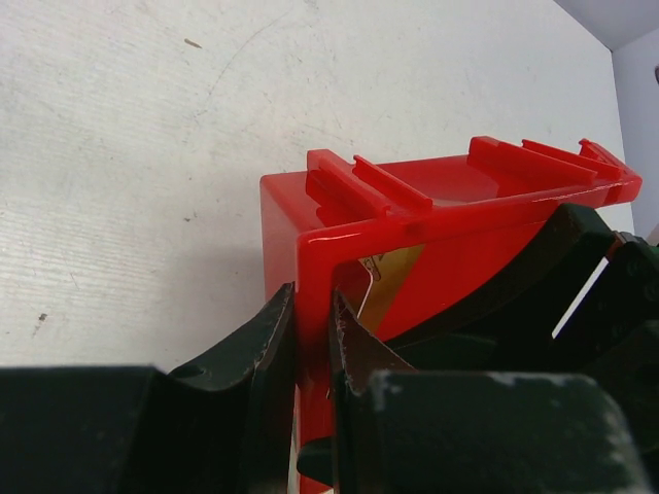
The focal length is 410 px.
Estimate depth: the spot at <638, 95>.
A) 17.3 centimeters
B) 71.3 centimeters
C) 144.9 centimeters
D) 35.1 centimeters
B) 71.3 centimeters
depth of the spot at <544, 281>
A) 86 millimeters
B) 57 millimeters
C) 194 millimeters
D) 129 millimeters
D) 129 millimeters
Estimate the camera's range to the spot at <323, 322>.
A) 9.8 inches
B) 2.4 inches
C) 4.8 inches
C) 4.8 inches
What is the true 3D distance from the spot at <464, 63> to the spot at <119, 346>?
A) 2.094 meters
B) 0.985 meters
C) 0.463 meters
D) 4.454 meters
C) 0.463 meters
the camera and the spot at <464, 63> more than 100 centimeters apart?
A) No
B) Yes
A) No
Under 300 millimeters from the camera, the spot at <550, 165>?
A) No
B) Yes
B) Yes
